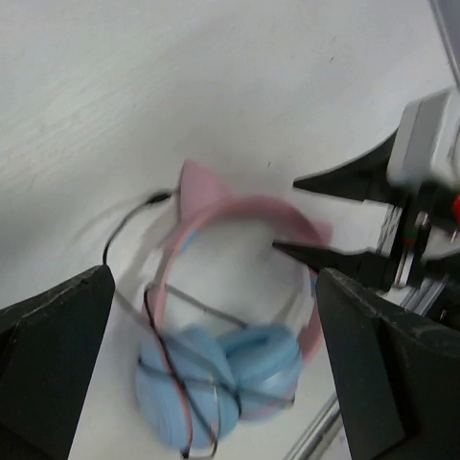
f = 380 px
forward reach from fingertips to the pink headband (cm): 14.1
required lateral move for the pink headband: left
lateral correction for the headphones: left
